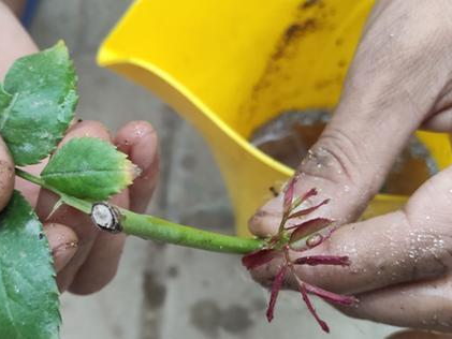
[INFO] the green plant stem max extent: 5 cm
